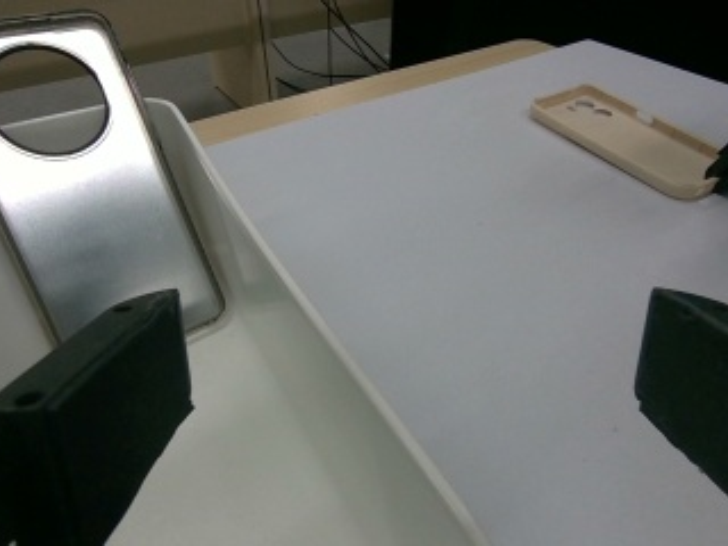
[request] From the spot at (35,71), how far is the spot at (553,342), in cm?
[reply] Roughly 162.6 centimeters.
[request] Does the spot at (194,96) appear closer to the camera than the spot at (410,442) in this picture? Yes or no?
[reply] No.
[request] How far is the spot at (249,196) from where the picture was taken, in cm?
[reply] Roughly 35.9 centimeters.
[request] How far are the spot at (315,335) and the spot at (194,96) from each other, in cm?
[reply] Roughly 217.6 centimeters.
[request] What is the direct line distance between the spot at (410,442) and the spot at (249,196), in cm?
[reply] Roughly 28.0 centimeters.
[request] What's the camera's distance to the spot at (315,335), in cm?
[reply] Roughly 14.5 centimeters.
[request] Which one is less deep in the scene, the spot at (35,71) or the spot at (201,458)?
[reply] The spot at (201,458).
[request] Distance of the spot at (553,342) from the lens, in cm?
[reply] Roughly 26.0 centimeters.
